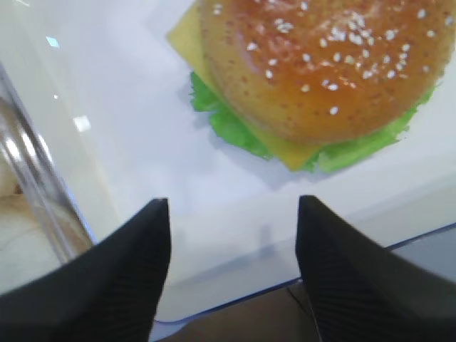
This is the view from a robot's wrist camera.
From the end effector fingertips to the cheese at [184, 38] it is 8.6 cm.
The arm's lateral step to align the jaws with the golden sesame bun at [322, 71] is 3.0 cm right.
The forward offset of the golden sesame bun at [322, 71] from the gripper's fingertips along the approach axis is 1.5 cm.
Aiming the end effector at the golden sesame bun at [322, 71] requires, in the camera image, a move up.
